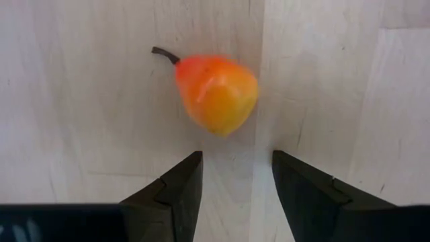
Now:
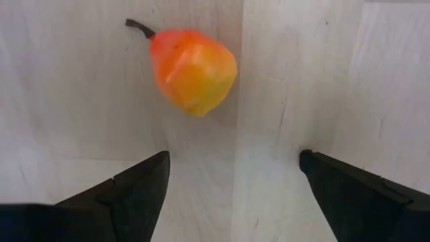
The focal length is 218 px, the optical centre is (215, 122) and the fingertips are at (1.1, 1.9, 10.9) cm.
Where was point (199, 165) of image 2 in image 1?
[217, 181]
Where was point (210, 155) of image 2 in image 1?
[230, 172]
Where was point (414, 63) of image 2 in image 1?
out of view
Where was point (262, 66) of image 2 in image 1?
[279, 88]
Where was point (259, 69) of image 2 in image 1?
[277, 91]
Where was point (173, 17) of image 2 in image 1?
[196, 44]
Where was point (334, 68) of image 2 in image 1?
[351, 90]
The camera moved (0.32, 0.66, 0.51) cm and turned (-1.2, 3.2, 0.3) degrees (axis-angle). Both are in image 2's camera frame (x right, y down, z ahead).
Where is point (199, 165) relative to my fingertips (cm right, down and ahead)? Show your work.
Same point in image 1: (217, 181)
Lens distortion: small, but there's too little parallax to triangulate reliably
Depth ≈ 10.8 cm
Right of the camera = (x - centre x) * depth / focal length = (199 - 215) * 10.8 / 218 = -0.8 cm
Down from the camera = (y - centre y) * depth / focal length = (165 - 122) * 10.8 / 218 = 2.1 cm
From the fingertips = (right, down, depth) - fingertips = (-0.8, 2.1, 10.8) - (1.1, 1.9, 10.9) = (-1.9, 0.2, -0.1) cm
Would closing now pinch that exact spot? yes
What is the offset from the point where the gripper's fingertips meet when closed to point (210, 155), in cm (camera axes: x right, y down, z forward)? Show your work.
Same point in image 1: (230, 172)
Lens distortion: small
Corrected for the turn = (230, 172) rotated by (1.2, -3.2, -0.3) degrees = (218, 167)
Parallax in y = 167 - 155 = 12 px
Pixels from centre = 167 - 122 = 45 px
Depth = (focal length * move down - pixels from centre * move ahead) / parallax = (218 * 0.66 - 45 * 0.51) / 12 = (143.88 - 22.95) / 12 = 120.93 / 12 = 10.1 cm
Right of the camera = (x - centre x) * depth / focal length = (210 - 215) * 10.1 / 218 = -0.2 cm
Down from the camera = (y - centre y) * depth / focal length = (155 - 122) * 10.1 / 218 = 1.5 cm
From the fingertips = (right, down, depth) - fingertips = (-0.2, 1.5, 10.1) - (1.1, 1.9, 10.9) = (-1.3, -0.4, -0.8) cm
Would closing now pinch that exact spot? yes
